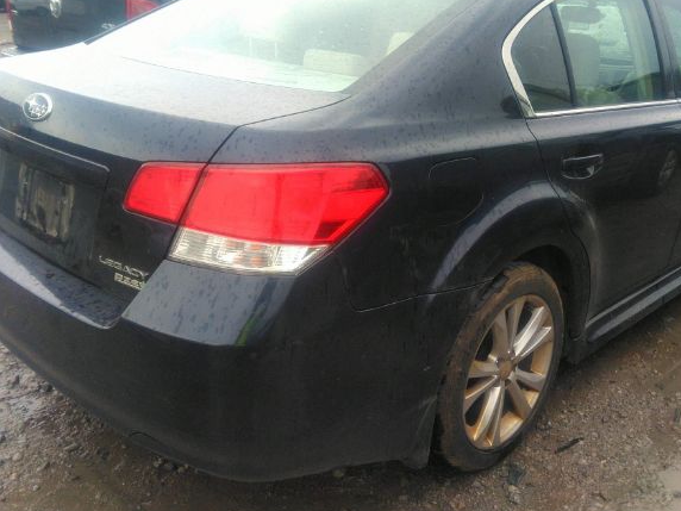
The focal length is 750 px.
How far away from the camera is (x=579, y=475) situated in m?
2.51

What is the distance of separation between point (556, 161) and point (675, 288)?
4.37 ft

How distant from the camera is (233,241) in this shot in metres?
1.75

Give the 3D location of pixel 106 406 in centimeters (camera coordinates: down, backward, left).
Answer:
(39, -200, 60)

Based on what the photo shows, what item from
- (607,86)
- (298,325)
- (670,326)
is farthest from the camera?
(670,326)

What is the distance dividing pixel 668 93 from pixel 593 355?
1173mm

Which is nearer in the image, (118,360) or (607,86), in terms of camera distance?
(118,360)

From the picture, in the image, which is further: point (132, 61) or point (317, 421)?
point (132, 61)

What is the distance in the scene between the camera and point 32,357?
2210 millimetres

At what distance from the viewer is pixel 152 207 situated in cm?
185

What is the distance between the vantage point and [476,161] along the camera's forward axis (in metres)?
2.05

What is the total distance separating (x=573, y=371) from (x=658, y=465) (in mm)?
666

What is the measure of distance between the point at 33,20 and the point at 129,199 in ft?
19.8

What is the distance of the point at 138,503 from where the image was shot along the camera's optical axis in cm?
237

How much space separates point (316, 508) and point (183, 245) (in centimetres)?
103

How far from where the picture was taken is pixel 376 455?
6.80 feet

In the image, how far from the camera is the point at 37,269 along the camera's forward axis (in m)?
2.16

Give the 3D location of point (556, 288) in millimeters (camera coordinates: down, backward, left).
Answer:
(114, -2526, -736)

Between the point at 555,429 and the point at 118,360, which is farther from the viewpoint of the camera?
the point at 555,429

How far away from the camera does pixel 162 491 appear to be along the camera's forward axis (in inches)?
95.5

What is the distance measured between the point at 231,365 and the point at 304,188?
1.43 feet

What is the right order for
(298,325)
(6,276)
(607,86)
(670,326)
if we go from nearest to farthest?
(298,325), (6,276), (607,86), (670,326)

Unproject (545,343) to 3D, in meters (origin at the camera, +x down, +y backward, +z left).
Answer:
(0.30, -2.58, -0.71)
